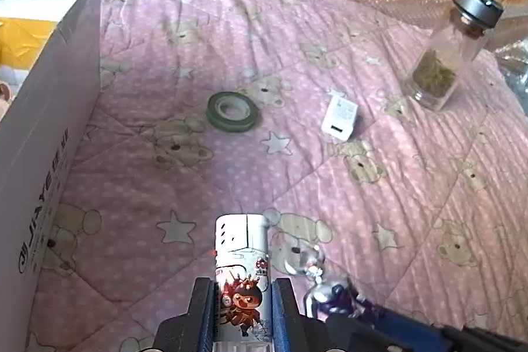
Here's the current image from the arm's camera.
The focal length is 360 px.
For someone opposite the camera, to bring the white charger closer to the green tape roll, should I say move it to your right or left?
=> right
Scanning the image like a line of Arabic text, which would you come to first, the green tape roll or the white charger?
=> the white charger
